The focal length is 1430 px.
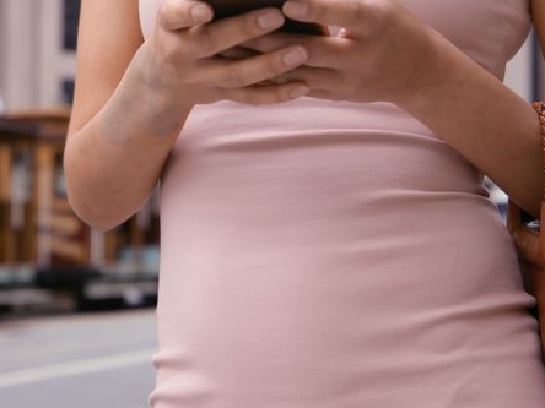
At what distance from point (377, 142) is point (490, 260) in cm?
16

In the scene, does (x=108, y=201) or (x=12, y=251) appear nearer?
(x=108, y=201)

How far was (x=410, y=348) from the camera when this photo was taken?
134 centimetres

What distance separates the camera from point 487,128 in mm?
1363

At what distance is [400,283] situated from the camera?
53.0 inches

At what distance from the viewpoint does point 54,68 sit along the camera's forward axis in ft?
170

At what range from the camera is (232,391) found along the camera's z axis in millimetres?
1365

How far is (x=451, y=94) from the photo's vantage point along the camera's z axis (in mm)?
1311

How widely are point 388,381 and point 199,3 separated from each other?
1.39 feet

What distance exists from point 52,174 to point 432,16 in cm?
2173

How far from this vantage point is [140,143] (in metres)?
1.38

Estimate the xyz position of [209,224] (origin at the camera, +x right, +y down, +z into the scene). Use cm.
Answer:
(-6, 2, 140)

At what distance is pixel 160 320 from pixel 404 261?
10.5 inches

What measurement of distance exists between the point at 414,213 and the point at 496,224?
0.37ft

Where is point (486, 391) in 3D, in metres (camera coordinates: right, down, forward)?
(0.20, 0.18, 1.35)

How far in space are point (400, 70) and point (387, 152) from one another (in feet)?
0.47

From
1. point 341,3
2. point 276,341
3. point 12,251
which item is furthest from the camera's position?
point 12,251

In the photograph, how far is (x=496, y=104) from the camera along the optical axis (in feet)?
4.45

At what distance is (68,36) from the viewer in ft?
182

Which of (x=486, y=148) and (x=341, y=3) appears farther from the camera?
(x=486, y=148)

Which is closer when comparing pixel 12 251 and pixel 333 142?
pixel 333 142

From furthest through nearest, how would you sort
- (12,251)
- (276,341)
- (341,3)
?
(12,251) > (276,341) > (341,3)

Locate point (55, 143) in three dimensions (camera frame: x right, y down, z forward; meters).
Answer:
(-3.49, -0.97, 22.80)
